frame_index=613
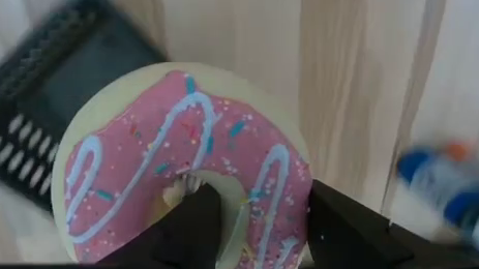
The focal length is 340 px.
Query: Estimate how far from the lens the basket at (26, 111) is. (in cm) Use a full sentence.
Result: The basket at (26, 111) has a depth from the camera of 17.4 centimeters.
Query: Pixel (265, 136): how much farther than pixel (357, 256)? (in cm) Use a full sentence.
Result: The additional distance from the camera to pixel (265, 136), beyond pixel (357, 256), is 2.3 centimeters.
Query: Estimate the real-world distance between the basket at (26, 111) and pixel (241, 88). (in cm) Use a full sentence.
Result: The distance separating the basket at (26, 111) and pixel (241, 88) is roughly 13.8 centimeters.
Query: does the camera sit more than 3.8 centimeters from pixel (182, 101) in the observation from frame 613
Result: yes
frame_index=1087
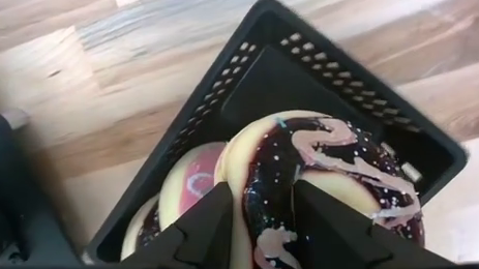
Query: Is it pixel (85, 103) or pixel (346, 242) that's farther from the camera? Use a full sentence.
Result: Comparing how far pixel (85, 103) and pixel (346, 242) are from the camera, the farther is pixel (85, 103).
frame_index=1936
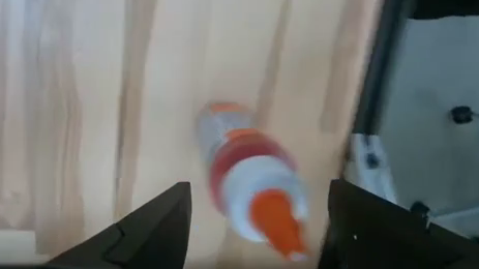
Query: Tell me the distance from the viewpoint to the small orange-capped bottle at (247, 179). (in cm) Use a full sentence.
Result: The range from the camera to the small orange-capped bottle at (247, 179) is 11.1 centimeters.
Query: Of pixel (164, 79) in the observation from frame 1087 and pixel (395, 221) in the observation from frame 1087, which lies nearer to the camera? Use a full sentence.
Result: For pixel (164, 79) in the observation from frame 1087 versus pixel (395, 221) in the observation from frame 1087, closer to the camera is pixel (395, 221) in the observation from frame 1087.
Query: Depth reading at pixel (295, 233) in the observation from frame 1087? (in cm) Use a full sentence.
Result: The estimated depth of pixel (295, 233) in the observation from frame 1087 from the camera is 9.3 centimeters.
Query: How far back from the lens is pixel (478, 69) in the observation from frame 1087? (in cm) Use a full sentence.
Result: Seen from the camera, pixel (478, 69) in the observation from frame 1087 lies at a depth of 18.5 centimeters.
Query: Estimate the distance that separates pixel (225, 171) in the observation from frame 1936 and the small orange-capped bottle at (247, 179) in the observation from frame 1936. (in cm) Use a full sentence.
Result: The Euclidean distance from pixel (225, 171) in the observation from frame 1936 to the small orange-capped bottle at (247, 179) in the observation from frame 1936 measures 1.1 centimeters.
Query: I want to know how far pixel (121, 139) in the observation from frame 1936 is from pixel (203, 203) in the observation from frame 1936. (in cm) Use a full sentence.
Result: Between pixel (121, 139) in the observation from frame 1936 and pixel (203, 203) in the observation from frame 1936, the distance is 6.4 centimeters.
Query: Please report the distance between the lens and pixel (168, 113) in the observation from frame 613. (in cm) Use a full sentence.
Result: The camera sees pixel (168, 113) in the observation from frame 613 at a depth of 8.9 centimeters.
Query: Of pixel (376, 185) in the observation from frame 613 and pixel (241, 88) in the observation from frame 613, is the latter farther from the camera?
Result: no
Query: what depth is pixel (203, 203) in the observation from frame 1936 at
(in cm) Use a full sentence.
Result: Pixel (203, 203) in the observation from frame 1936 has a depth from the camera of 21.1 centimeters.
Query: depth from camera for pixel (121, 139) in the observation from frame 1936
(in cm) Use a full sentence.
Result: The estimated depth of pixel (121, 139) in the observation from frame 1936 from the camera is 18.9 centimeters.
